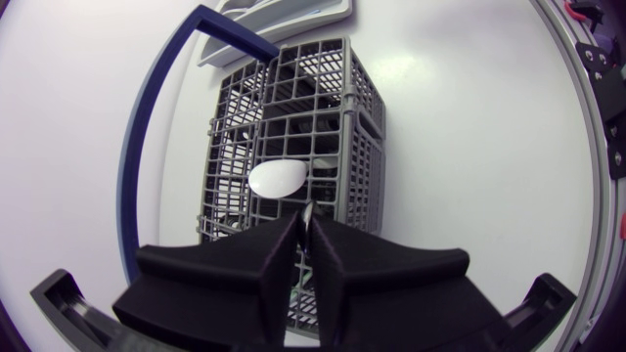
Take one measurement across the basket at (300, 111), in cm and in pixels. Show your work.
Actual span ≈ 17.4 cm
Opposite edges: (211, 142), (384, 135)
Span in the image = √((384 - 211)² + (142 - 135)²) = 173 px
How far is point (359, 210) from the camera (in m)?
0.160
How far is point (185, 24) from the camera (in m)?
0.104
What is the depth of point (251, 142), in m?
0.174
